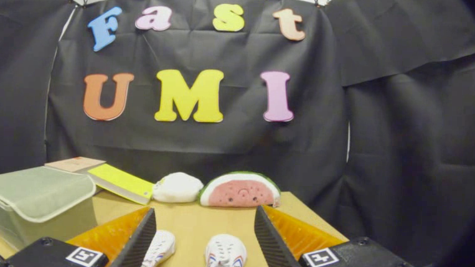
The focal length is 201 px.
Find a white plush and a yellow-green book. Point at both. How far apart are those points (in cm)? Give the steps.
White plush: at (177, 187), depth ≈ 65.5 cm
Yellow-green book: at (122, 182), depth ≈ 66.2 cm
Difference in the image plane ≈ 20.9 cm
Depth difference = 66.2 − 65.5 = 0.7 cm
Total distance = √(difference in the image plane² + depth difference²) = √(20.9² + 0.7²) = 20.9 cm
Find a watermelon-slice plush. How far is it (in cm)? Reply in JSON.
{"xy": [240, 191], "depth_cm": 64.8}
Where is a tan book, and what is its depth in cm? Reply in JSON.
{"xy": [74, 165], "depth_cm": 67.4}
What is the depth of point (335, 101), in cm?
94.4
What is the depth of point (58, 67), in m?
0.99
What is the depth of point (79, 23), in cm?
104.2
